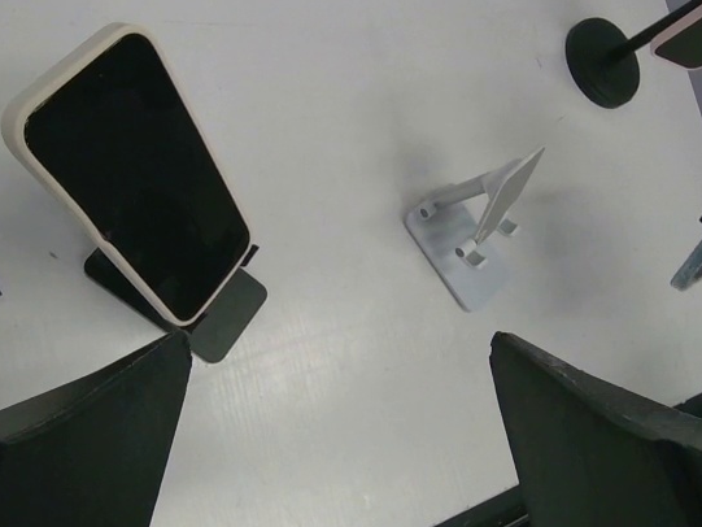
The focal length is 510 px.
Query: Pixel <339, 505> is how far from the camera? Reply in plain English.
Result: The camera is separated from pixel <339, 505> by 38cm.
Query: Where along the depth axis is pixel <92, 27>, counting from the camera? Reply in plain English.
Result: Looking through the camera, pixel <92, 27> is about 38cm away.
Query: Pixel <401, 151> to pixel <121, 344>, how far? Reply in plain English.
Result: Taking depth into account, pixel <401, 151> and pixel <121, 344> are 29cm apart.
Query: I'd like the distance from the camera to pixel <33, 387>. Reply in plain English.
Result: The range from the camera to pixel <33, 387> is 31cm.
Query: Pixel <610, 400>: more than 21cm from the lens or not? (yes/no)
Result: No
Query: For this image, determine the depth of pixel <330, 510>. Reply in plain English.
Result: Along the camera's viewing axis, pixel <330, 510> is 38cm out.
